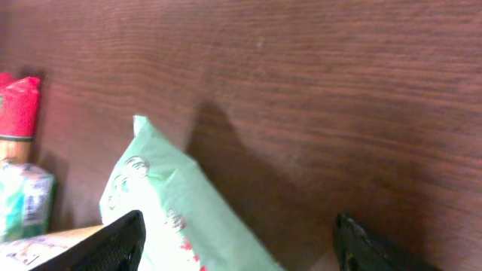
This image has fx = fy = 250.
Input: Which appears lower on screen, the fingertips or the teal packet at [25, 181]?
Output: The fingertips are lower in the image.
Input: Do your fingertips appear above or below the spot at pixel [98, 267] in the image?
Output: In the image, the fingertips are above the spot at pixel [98, 267].
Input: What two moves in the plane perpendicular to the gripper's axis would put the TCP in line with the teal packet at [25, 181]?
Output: Shift 0.198m to the left and 0.061m down.
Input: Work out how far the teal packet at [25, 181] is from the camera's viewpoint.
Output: Depth: 0.224m.
